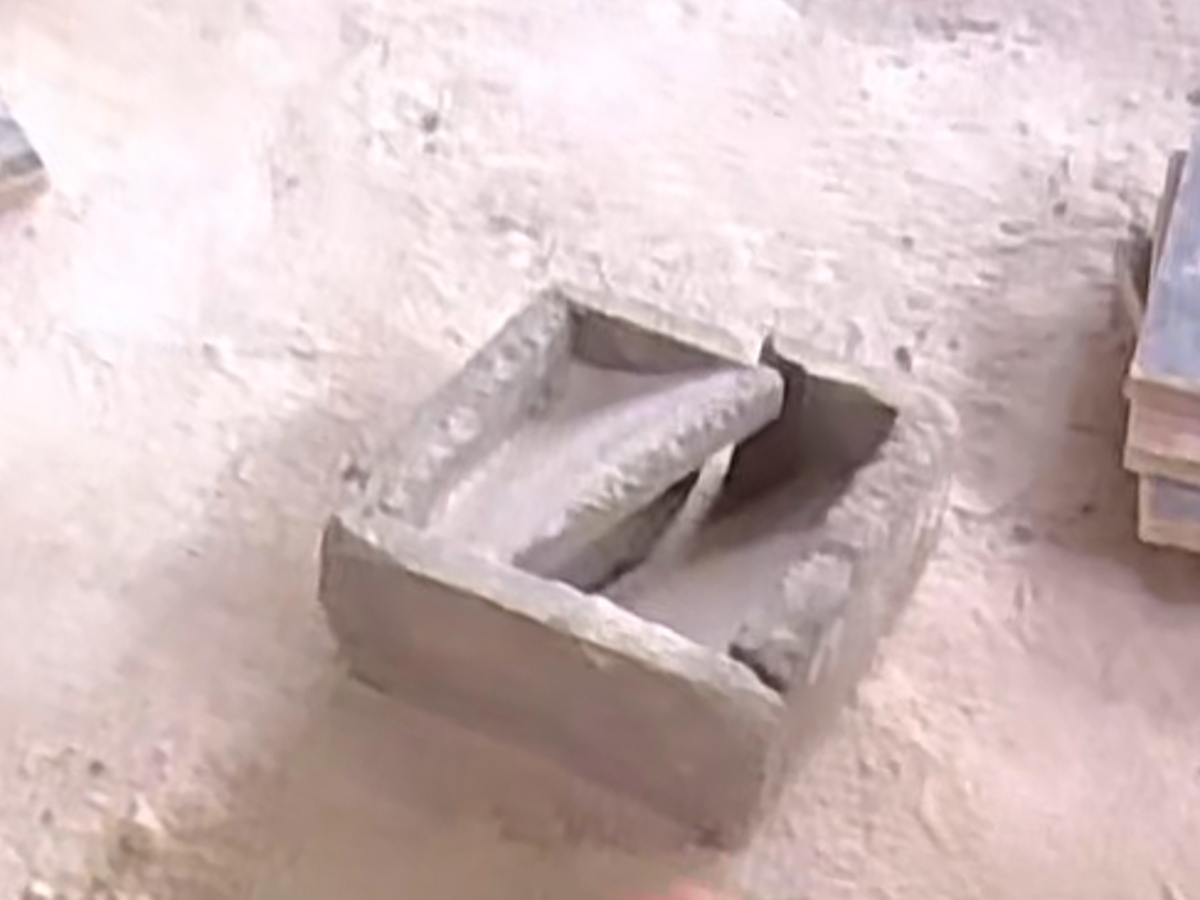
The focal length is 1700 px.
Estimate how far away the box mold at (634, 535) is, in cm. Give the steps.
Endpoints: (403, 428), (880, 654)
True size ≈ 23.3 cm
Apparent size = √((880 - 403)² + (654 - 428)²) = 528 px
Distance = focal length · true size / apparent size = 1700 · 23.3 / 528 = 75.0 cm
